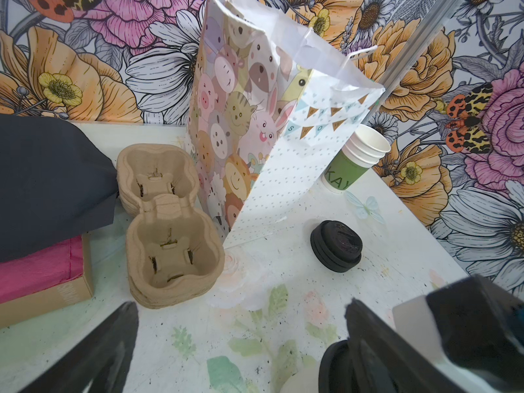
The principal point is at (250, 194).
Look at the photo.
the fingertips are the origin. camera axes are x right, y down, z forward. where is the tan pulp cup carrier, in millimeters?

(-89, 30, 199)

